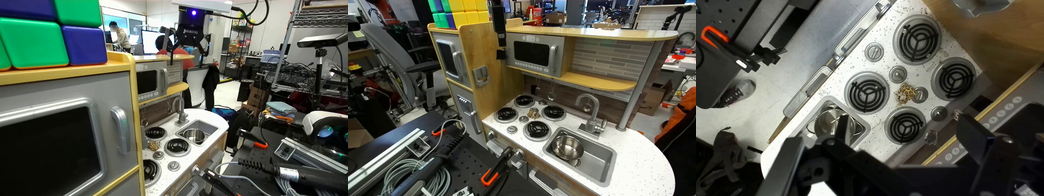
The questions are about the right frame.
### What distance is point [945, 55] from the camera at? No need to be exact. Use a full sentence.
The camera is separated from point [945, 55] by 57 centimeters.

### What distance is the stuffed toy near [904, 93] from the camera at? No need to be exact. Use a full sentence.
The camera is separated from the stuffed toy near [904, 93] by 60 centimeters.

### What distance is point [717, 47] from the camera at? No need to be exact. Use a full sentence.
The camera is separated from point [717, 47] by 36 centimeters.

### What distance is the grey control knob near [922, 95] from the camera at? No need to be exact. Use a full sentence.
The camera is separated from the grey control knob near [922, 95] by 60 centimeters.

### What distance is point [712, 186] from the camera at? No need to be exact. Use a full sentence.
The camera is separated from point [712, 186] by 104 centimeters.

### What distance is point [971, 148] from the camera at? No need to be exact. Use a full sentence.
The camera is separated from point [971, 148] by 13 centimeters.

